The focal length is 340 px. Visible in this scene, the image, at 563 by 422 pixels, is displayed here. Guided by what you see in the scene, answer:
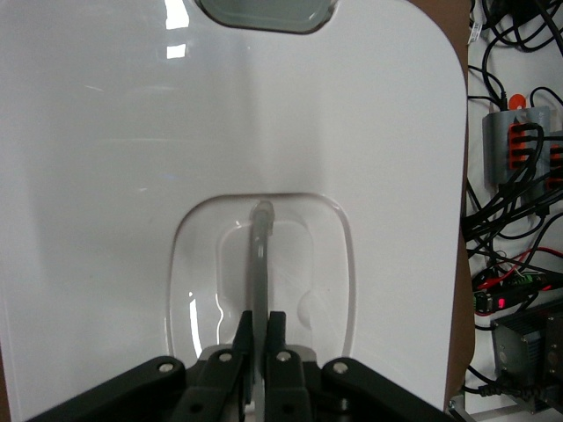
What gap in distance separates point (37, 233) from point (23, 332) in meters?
0.044

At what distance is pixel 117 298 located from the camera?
157 mm

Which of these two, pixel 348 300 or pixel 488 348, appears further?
pixel 488 348

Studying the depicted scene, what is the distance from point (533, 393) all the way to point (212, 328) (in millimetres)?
460

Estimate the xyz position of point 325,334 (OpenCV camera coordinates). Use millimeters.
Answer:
(22, 64, 183)

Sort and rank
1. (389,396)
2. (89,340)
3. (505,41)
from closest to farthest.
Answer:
(389,396) → (89,340) → (505,41)

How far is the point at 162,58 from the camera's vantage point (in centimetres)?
14.5

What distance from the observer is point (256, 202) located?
0.166 m

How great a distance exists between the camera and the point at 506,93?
0.457 meters

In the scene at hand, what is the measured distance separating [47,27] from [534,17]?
0.552 metres

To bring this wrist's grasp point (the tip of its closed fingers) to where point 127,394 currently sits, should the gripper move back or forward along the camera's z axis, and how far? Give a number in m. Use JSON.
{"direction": "back", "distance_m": 0.067}

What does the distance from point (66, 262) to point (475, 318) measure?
524 mm

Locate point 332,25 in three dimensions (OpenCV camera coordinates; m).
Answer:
(0.022, -0.087, 0.156)

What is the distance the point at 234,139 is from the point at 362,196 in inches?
2.78

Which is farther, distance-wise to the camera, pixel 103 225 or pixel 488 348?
pixel 488 348

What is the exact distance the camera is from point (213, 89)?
0.151 m

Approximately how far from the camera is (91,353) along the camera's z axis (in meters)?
0.157

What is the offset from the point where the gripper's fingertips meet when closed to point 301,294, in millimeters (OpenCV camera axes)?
(19, -20, 13)

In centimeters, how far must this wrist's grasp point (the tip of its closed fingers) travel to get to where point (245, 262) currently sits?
4.0

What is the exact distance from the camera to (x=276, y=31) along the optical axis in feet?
0.496

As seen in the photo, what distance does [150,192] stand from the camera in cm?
15.4

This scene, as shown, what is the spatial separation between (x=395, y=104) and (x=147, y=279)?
14.8 cm

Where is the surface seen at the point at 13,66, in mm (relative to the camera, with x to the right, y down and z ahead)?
(-105, -58, 131)

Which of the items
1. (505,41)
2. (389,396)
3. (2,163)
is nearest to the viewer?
(389,396)

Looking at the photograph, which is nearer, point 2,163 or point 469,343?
point 2,163

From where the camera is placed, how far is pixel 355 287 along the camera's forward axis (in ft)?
0.597

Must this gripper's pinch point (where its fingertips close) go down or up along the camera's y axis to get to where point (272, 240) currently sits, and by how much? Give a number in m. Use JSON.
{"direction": "up", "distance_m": 0.049}
